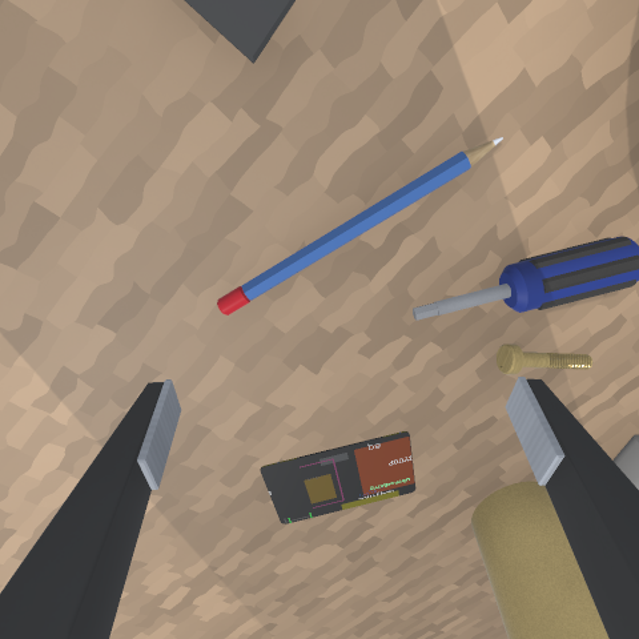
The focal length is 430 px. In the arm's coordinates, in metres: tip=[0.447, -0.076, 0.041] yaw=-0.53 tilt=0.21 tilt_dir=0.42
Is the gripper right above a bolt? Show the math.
Bolt: at (517, 360)
Going straight down, the gripper lands at: (319, 304)
Gap right in the picture ≈ 0.094 m
Gap up in the picture ≈ -0.030 m
Picture right, in the arm's axes = (cos(yaw), sin(yaw)) = (cos(-0.53), sin(-0.53)) = (0.863, -0.506)
Picture up, in the arm's axes = (-sin(yaw), cos(yaw)) = (0.506, 0.863)
Move = gap right × picture right + gap up × picture up = 0.094 × (0.863, -0.506) + (-0.030) × (0.506, 0.863) = (0.066, -0.073) m
Target = tip + move = (0.447, -0.076) + (0.066, -0.073) = (0.513, -0.149) m
Distance to move = √(0.066² + (-0.073)²) = 0.098 m
Lined up (within 0.02 m)? 0.098 ≥ 0.02, so no
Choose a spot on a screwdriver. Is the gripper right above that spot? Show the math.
Screwdriver: at (555, 278)
Going straight down, the gripper lands at: (319, 304)
Gap right in the picture ≈ 0.095 m
Gap up in the picture ≈ 0.016 m
Picture right, in the arm's axes = (cos(yaw), sin(yaw)) = (cos(-0.53), sin(-0.53)) = (0.863, -0.506)
Picture up, in the arm's axes = (-sin(yaw), cos(yaw)) = (0.506, 0.863)
Move = gap right × picture right + gap up × picture up = 0.095 × (0.863, -0.506) + 0.016 × (0.506, 0.863) = (0.090, -0.034) m
Target = tip + move = (0.447, -0.076) + (0.090, -0.034) = (0.537, -0.110) m
Distance to move = √(0.090² + (-0.034)²) = 0.096 m
Lined up (within 0.02 m)? 0.096 ≥ 0.02, so no
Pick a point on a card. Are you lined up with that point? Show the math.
Card: at (341, 478)
Going straight down, the gripper lands at: (319, 304)
Gap right in the picture ≈ 0.013 m
Gap up in the picture ≈ -0.117 m
Picture right, in the arm's axes = (cos(yaw), sin(yaw)) = (cos(-0.53), sin(-0.53)) = (0.863, -0.506)
Picture up, in the arm's axes = (-sin(yaw), cos(yaw)) = (0.506, 0.863)
Move = gap right × picture right + gap up × picture up = 0.013 × (0.863, -0.506) + (-0.117) × (0.506, 0.863) = (-0.048, -0.108) m
Target = tip + move = (0.447, -0.076) + (-0.048, -0.108) = (0.399, -0.184) m
Distance to move = √((-0.048)² + (-0.108)²) = 0.118 m
Lined up (within 0.02 m)? 0.118 ≥ 0.02, so no
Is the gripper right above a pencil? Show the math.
Pencil: at (354, 228)
Going straight down, the gripper lands at: (319, 304)
Gap right in the picture ≈ 0.013 m
Gap up in the picture ≈ 0.037 m
Picture right, in the arm's axes = (cos(yaw), sin(yaw)) = (cos(-0.53), sin(-0.53)) = (0.863, -0.506)
Picture up, in the arm's axes = (-sin(yaw), cos(yaw)) = (0.506, 0.863)
Move = gap right × picture right + gap up × picture up = 0.013 × (0.863, -0.506) + 0.037 × (0.506, 0.863) = (0.030, 0.025) m
Target = tip + move = (0.447, -0.076) + (0.030, 0.025) = (0.477, -0.051) m
Distance to move = √(0.030² + 0.025²) = 0.039 m
Lined up (within 0.02 m)? 0.039 ≥ 0.02, so no
